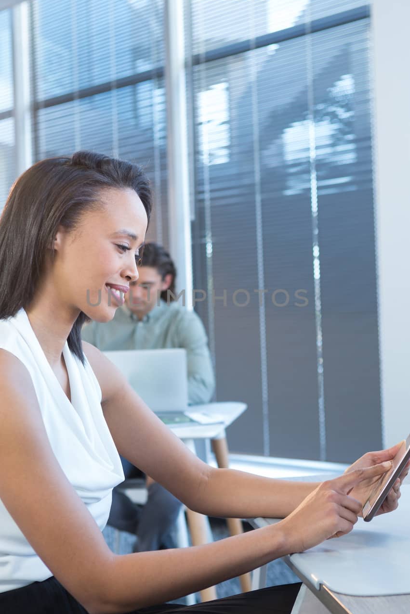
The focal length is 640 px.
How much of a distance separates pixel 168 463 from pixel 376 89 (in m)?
1.73

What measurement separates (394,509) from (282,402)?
7.63ft

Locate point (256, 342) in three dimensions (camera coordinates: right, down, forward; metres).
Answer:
(0.27, 0.18, 3.36)

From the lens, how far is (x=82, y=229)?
3.55ft

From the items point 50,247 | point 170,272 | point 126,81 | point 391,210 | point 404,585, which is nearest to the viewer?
point 404,585

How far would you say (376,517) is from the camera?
990 millimetres

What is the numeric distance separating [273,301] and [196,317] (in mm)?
471

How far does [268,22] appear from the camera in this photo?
329 cm

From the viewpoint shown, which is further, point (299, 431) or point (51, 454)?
point (299, 431)

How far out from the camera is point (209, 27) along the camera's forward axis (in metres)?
3.49

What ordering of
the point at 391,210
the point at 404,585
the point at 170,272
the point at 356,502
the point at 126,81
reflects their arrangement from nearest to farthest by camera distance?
1. the point at 404,585
2. the point at 356,502
3. the point at 391,210
4. the point at 170,272
5. the point at 126,81

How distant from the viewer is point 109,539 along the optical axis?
317 centimetres

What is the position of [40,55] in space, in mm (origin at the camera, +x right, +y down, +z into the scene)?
(-1098, -1683, 4239)

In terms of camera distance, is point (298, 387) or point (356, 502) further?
point (298, 387)

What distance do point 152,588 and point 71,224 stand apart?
578 mm

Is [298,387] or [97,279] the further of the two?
[298,387]

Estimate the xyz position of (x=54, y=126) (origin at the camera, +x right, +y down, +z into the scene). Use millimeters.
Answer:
(-1002, -1200, 4226)

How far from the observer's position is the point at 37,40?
4276 millimetres

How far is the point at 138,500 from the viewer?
272 cm

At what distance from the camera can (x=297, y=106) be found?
10.5 feet

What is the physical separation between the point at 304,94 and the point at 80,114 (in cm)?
158

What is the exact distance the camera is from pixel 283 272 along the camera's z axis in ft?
10.7

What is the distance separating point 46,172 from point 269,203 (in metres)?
2.31
